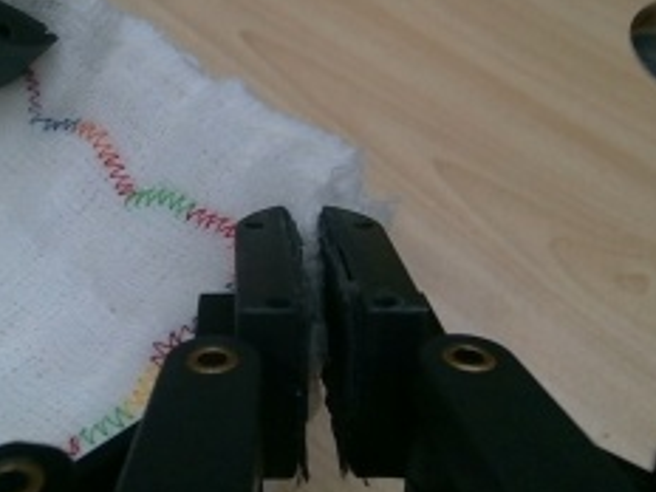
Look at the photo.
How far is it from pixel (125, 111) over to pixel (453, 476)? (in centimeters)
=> About 10.1cm
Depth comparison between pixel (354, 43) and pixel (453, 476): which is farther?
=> Pixel (354, 43)
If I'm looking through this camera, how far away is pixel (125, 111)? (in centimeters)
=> About 12.9cm
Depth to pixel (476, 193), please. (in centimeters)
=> About 18.7cm
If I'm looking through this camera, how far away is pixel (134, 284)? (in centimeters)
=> About 12.1cm
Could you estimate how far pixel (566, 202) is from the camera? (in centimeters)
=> About 19.0cm
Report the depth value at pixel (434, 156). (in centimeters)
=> About 19.0cm
